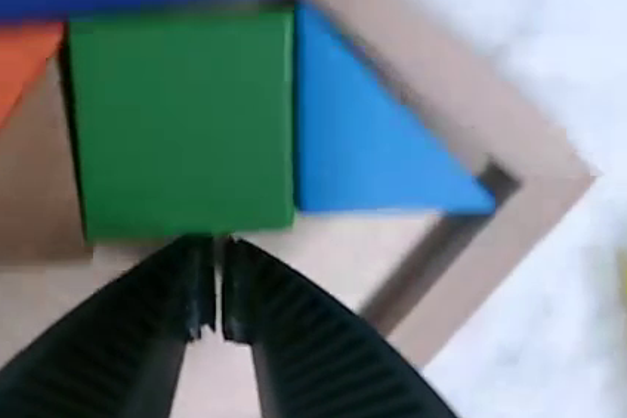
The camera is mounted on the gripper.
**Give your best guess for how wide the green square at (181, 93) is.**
4.0 cm.

